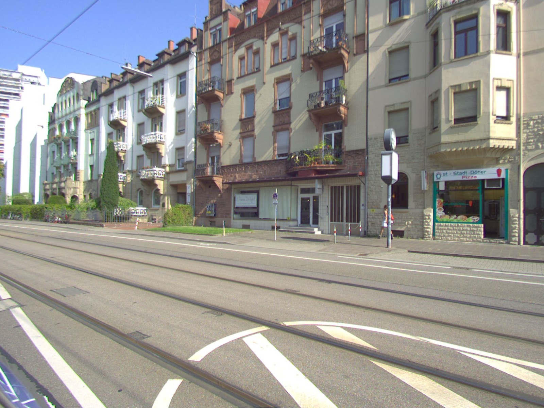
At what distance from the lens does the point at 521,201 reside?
15.2 m

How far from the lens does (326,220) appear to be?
2174 centimetres

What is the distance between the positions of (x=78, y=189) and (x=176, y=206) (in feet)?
70.0

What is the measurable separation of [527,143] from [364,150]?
25.3 feet

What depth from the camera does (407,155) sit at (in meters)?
18.6

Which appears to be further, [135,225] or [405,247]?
[135,225]

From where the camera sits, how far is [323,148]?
22.5 metres

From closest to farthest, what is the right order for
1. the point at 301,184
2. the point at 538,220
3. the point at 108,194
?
1. the point at 538,220
2. the point at 301,184
3. the point at 108,194

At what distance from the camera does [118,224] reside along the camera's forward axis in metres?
29.7

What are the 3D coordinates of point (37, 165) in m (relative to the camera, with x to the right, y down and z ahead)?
(-42.09, -6.74, 60.69)

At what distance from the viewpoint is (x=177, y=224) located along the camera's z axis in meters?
28.7

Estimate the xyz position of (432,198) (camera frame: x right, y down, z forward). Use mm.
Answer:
(8314, -272, 17640)

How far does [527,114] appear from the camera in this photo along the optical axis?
15310 mm

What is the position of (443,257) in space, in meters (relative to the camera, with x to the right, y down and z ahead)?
(6.51, 1.98, 12.93)

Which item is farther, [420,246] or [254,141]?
[254,141]

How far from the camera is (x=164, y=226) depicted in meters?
27.8

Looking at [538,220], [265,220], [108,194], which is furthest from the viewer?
[108,194]

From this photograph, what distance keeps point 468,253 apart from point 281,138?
14.9 m

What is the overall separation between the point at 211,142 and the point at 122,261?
20.5 m

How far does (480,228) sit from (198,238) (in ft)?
48.9

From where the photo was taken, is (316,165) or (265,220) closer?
(316,165)

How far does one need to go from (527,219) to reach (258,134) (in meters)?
17.2

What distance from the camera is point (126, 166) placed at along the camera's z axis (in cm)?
3804
